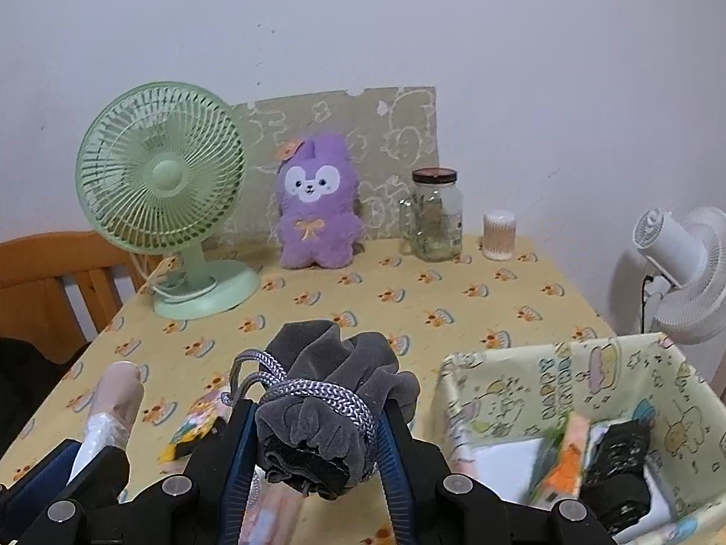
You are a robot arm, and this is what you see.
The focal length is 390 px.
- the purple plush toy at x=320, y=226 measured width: 4.7 inches.
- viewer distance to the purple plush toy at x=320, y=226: 23.2 inches.
